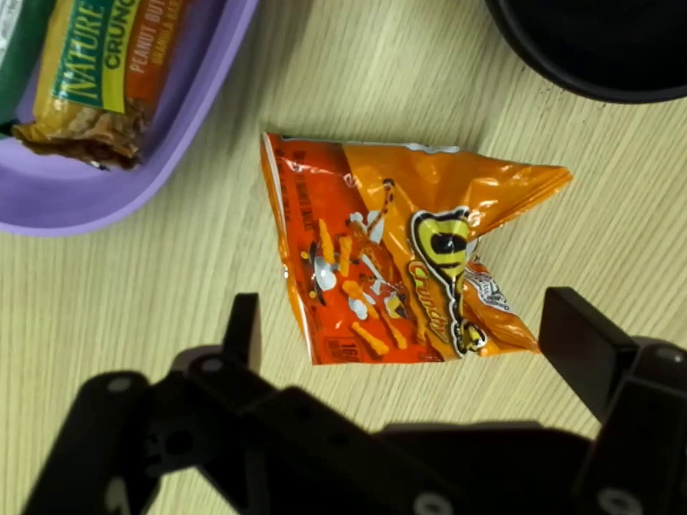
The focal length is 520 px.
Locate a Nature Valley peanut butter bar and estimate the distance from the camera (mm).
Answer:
(102, 79), 175 mm

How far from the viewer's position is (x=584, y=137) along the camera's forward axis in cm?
24.9

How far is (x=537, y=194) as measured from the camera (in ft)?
0.651

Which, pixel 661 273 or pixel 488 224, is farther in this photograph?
pixel 661 273

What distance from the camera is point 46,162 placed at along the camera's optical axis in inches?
8.59

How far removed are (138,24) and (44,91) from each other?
40 millimetres

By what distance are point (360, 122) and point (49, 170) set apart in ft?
0.454

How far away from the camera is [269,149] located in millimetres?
219

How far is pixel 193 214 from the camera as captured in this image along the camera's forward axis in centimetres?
24.0

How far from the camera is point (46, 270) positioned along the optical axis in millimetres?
242

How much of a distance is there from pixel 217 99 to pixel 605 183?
0.186 meters

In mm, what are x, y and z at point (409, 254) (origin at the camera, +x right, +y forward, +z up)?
(25, 206, 1)

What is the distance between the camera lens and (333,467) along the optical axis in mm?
78

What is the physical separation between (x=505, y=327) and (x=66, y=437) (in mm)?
189

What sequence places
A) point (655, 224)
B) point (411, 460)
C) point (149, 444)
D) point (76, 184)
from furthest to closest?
point (655, 224) → point (76, 184) → point (149, 444) → point (411, 460)

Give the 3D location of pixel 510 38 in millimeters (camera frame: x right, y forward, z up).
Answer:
(51, 165, 68)

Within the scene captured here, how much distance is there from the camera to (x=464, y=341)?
21.8cm

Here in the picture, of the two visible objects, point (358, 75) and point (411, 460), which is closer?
point (411, 460)
